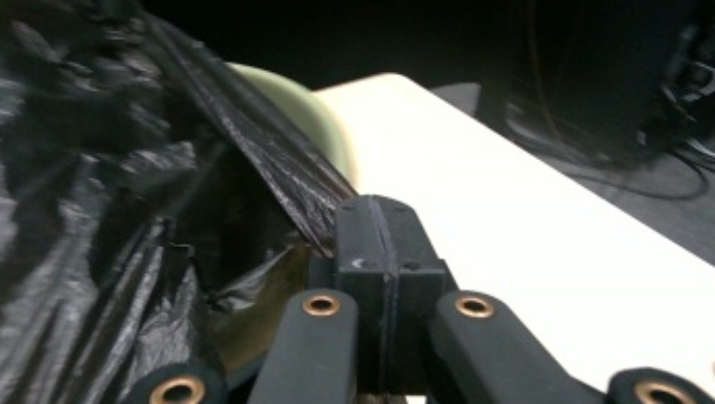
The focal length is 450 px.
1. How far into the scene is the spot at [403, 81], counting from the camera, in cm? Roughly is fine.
69 centimetres.
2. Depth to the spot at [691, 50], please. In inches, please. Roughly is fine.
61 inches.
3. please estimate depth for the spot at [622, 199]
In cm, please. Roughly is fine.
152 centimetres.
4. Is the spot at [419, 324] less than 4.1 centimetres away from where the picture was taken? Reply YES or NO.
NO.
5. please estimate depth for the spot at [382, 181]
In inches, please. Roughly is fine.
19 inches.
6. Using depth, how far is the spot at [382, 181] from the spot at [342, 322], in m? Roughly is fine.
0.43 metres.
